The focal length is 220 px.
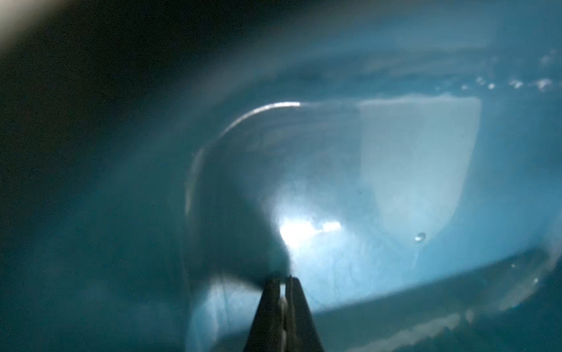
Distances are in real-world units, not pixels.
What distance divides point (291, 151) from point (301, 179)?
0.038ft

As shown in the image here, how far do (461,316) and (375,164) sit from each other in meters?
0.125

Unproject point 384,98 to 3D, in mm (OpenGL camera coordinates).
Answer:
(39, 27, -82)

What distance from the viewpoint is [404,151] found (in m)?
0.093

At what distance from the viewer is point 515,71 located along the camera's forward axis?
0.294 feet

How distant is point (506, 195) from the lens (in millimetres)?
119

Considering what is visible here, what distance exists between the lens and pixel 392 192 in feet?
0.325

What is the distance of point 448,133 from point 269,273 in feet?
0.314

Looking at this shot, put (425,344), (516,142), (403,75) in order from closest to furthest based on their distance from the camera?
1. (403,75)
2. (516,142)
3. (425,344)

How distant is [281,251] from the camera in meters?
0.094

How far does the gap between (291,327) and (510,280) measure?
6.41 inches

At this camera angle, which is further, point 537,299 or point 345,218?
point 537,299

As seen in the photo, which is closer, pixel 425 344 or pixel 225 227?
pixel 225 227

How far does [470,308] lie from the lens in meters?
0.143

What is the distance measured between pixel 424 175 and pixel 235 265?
0.298 feet

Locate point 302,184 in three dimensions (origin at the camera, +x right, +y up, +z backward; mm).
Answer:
(9, -3, -87)

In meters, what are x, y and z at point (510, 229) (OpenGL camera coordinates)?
(0.134, -0.029, -0.130)

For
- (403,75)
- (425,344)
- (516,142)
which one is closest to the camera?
(403,75)

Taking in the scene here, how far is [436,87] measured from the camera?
8.4 centimetres

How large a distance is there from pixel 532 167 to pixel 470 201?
39 millimetres

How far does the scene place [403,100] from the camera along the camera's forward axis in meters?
0.083

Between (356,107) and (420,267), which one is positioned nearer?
(356,107)

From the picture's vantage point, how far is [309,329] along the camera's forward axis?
0.069 meters
